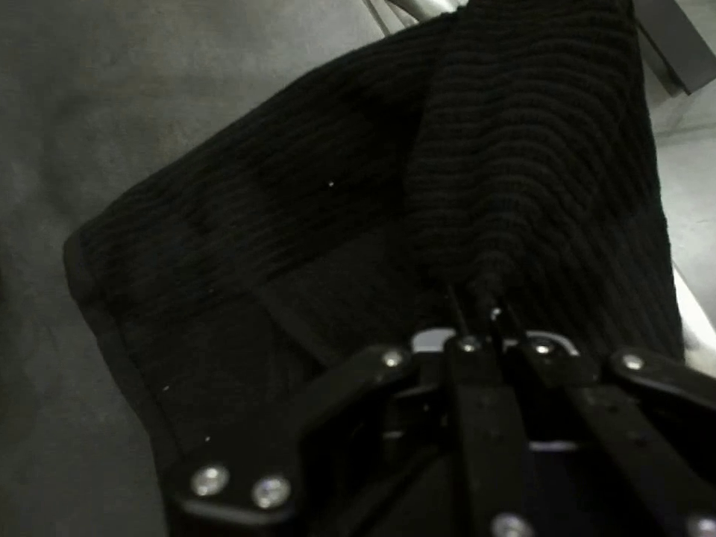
[request] How far is the grey desk at pixel (57,142) located from the silvery bar at pixel (704,335)?
[reply] around 39.1 cm
[request] Tell me: pixel (47,463) or the silvery bar at pixel (704,335), which is nearer the camera?
[reply] the silvery bar at pixel (704,335)
[request] What is the distance between the camera and the grey desk at pixel (57,142)?
[reply] around 33.2 cm
[request] What's the distance to pixel (415,374) from the camera position?
[reply] around 12.1 cm
[request] How far into the scene is pixel (92,115), counting from the camera?
[reply] around 32.1 cm
[request] From the camera, how far is pixel (275,438)?
[reply] around 9.5 cm
[request] Give me the range from the camera to pixel (514,500).
[reply] around 7.2 cm
